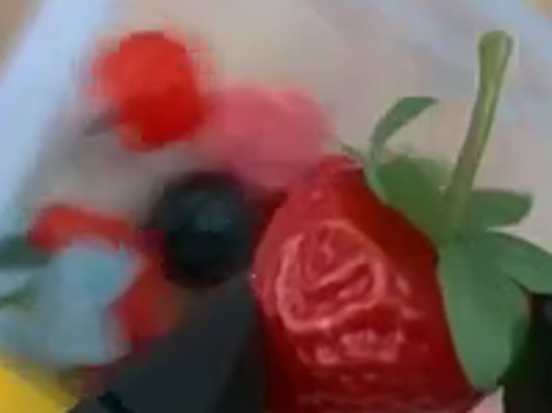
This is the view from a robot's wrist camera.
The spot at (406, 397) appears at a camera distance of 97 mm.
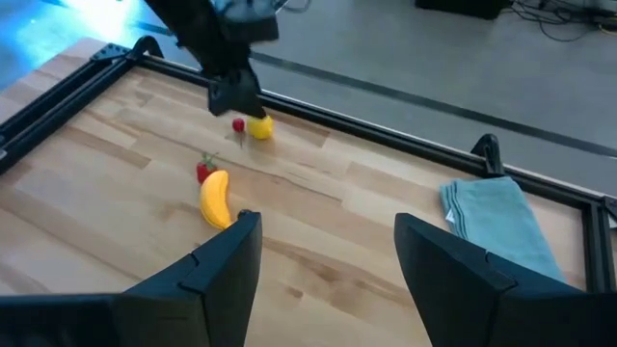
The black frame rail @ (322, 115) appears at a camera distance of 554 mm.
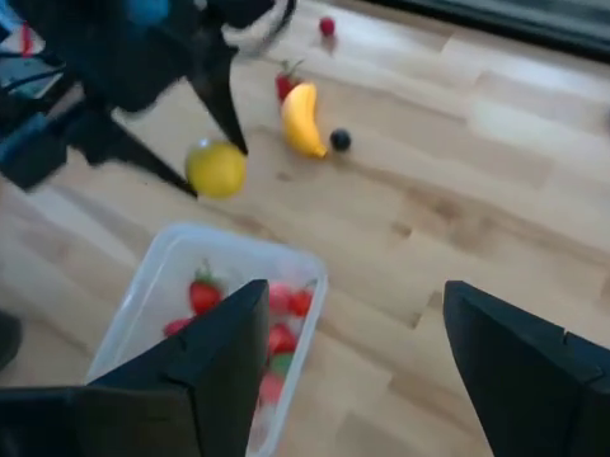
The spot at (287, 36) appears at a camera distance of 555 mm.
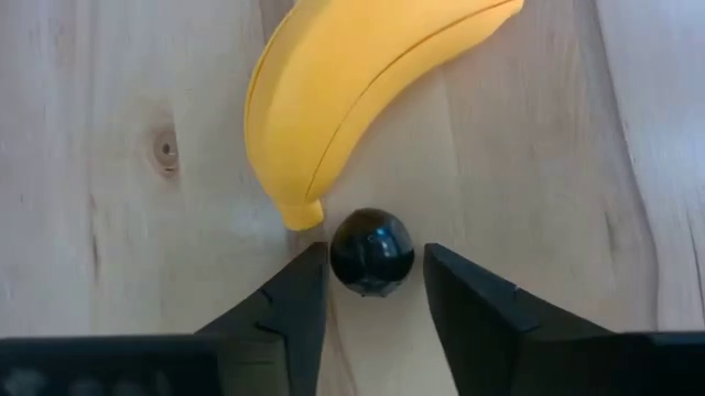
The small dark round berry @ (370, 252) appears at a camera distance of 94 mm.
